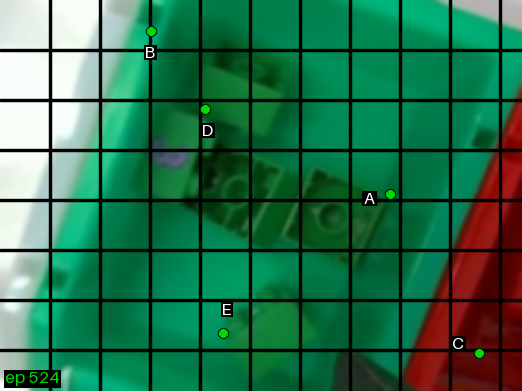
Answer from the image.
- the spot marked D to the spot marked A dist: 8.3 centimetres
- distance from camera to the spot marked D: 27.4 centimetres
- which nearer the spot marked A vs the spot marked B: The spot marked B
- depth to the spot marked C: 29.3 centimetres
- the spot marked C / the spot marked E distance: 10.5 centimetres
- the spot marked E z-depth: 30.4 centimetres
